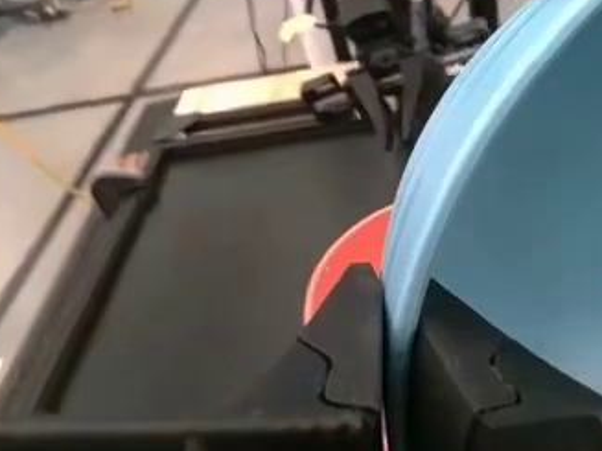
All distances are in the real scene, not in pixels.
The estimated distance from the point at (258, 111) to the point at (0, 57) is 353.0 cm.
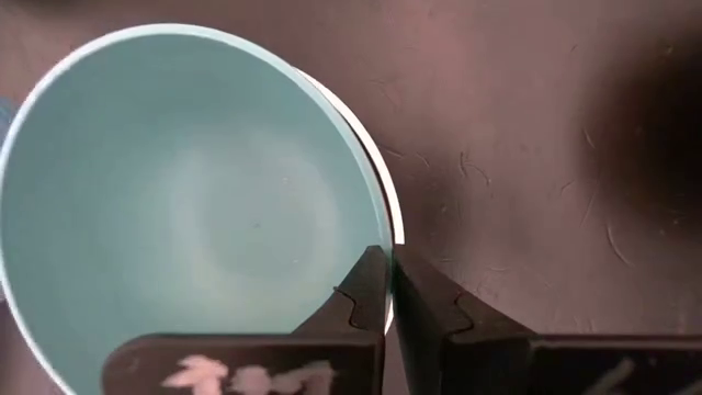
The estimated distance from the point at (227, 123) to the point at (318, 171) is 4.4 cm.
